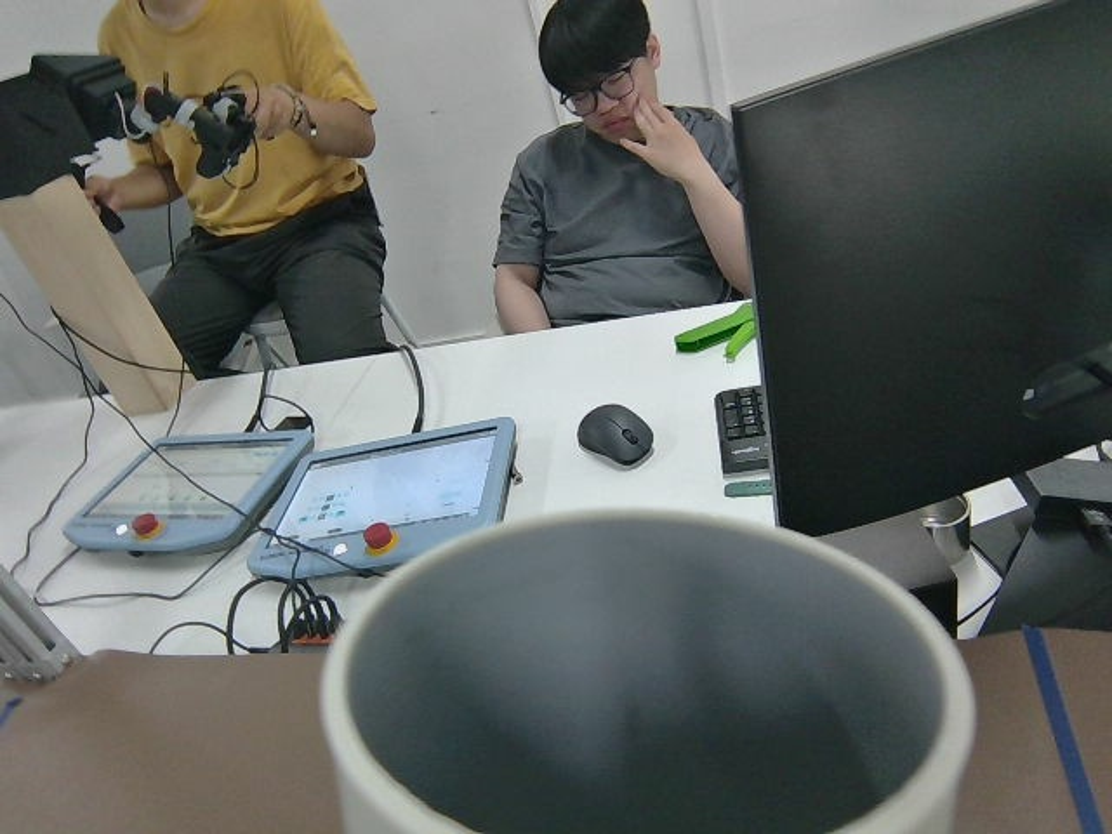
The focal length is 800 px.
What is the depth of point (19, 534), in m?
1.158
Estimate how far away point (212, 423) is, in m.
1.287
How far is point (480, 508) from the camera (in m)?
0.873
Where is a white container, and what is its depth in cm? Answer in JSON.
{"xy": [647, 673], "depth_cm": 14.7}
